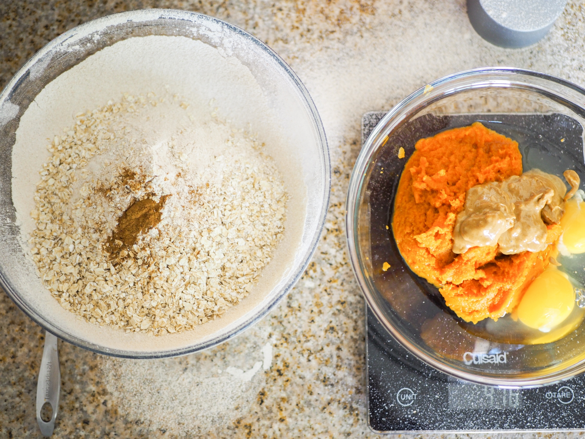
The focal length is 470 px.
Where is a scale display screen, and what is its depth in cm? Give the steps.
Location: (482, 397)
Opposite edges: (448, 395), (521, 399)
Size in pixels = sqrt((521 - 448)^2 + (399 - 395)^2) = 73 px
Real size ≈ 5.3 cm
Depth = focal length * real size / size in pixels = 470 * 5.3 / 73 = 34.1 cm
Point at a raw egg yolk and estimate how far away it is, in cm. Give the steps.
Location: (547, 301)
Opposite edges: (529, 326), (564, 274)
Size in pixels = sqrt((564 - 529)^2 + (326 - 274)^2) = 63 px
Real size ≈ 4.2 cm
Depth = focal length * real size / size in pixels = 470 * 4.2 / 63 = 31.3 cm
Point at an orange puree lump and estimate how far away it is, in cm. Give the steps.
Location: (438, 214)
Opposite edges: (440, 134), (483, 316)
Size in pixels = sqrt((483 - 440)^2 + (316 - 134)^2) = 187 px
Real size ≈ 12.0 cm
Depth = focal length * real size / size in pixels = 470 * 12.0 / 187 = 30.2 cm
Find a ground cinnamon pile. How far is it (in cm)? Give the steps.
Location: (134, 225)
Opposite edges: (108, 253), (163, 195)
Size in pixels = sqrt((163 - 108)^2 + (253 - 195)^2) = 80 px
Real size ≈ 4.9 cm
Depth = focal length * real size / size in pixels = 470 * 4.9 / 80 = 28.8 cm
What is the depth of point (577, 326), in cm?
32.9
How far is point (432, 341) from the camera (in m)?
0.336
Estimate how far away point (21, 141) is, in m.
0.324
